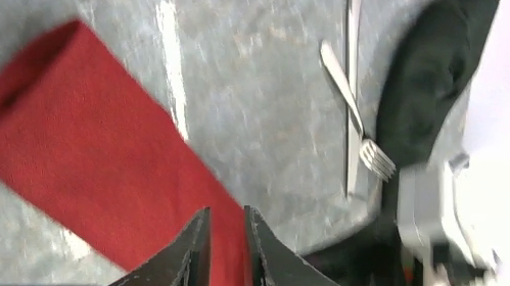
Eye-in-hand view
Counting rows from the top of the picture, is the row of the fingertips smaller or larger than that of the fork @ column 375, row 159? larger
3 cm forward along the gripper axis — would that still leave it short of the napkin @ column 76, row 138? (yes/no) yes
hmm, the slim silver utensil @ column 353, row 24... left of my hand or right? right
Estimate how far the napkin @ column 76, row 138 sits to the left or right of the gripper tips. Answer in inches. 3.0 left
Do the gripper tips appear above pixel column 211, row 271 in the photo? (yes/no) yes
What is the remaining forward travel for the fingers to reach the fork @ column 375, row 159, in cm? 22.2
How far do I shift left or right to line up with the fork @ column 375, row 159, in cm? 17.1 right
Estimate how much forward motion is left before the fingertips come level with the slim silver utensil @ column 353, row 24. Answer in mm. 263
